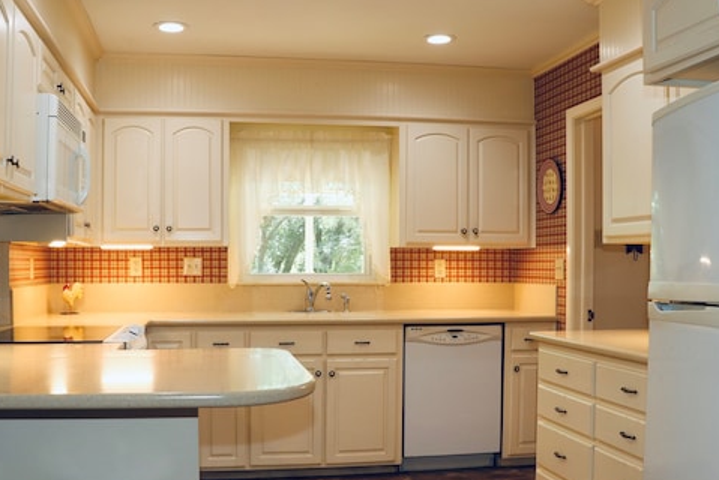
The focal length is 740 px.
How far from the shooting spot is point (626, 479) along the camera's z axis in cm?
257

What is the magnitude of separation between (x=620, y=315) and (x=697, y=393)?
221 centimetres

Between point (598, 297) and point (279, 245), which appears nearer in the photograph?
point (598, 297)

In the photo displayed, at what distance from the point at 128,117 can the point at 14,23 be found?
1.94 meters

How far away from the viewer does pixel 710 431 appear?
1.82m

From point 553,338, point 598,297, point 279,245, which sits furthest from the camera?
point 279,245

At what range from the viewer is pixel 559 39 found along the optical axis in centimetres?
403

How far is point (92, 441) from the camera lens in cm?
190

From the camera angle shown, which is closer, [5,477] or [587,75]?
[5,477]

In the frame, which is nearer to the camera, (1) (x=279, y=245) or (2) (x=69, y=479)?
(2) (x=69, y=479)

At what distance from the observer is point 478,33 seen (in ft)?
12.9

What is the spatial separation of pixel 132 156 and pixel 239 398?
9.51 feet

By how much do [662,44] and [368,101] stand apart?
2312 millimetres

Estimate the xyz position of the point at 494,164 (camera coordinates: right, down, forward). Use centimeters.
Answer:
(82, -46, 459)

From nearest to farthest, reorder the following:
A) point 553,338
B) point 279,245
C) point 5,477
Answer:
point 5,477
point 553,338
point 279,245

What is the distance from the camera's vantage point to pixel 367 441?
413cm

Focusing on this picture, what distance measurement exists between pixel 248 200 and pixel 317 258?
1.94 ft

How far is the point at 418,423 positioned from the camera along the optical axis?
4213mm

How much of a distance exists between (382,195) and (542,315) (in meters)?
1.22

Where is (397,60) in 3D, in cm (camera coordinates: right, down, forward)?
(22, -105, 441)

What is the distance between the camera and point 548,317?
14.1ft

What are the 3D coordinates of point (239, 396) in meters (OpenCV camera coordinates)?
(-0.26, 0.35, 1.61)

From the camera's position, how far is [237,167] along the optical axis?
459 centimetres
